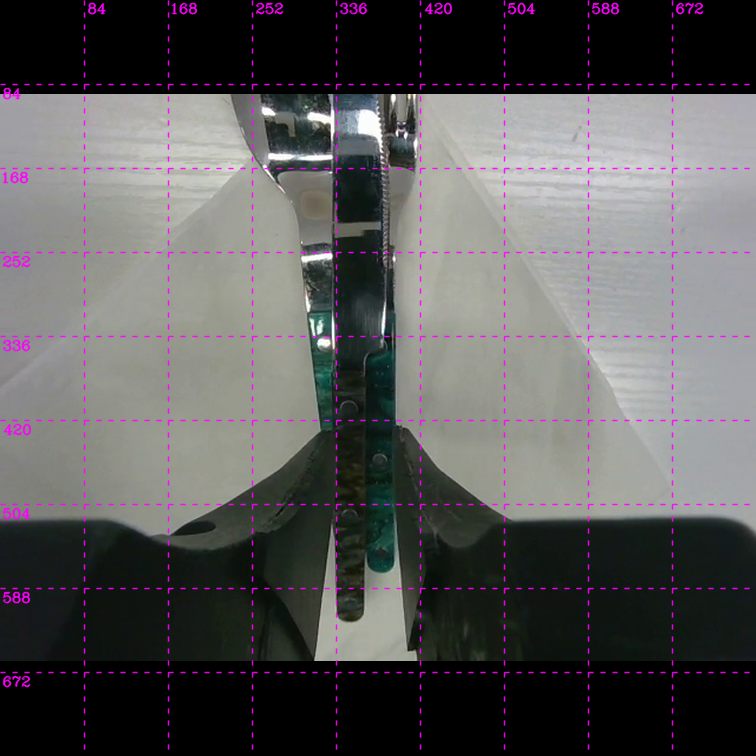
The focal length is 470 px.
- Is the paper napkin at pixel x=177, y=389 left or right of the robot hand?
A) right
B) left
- B
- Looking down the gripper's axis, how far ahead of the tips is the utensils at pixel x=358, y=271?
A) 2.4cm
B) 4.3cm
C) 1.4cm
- B
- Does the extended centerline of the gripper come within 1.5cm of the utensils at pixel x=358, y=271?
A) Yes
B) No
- B
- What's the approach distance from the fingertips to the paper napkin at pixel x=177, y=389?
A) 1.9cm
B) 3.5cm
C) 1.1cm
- B
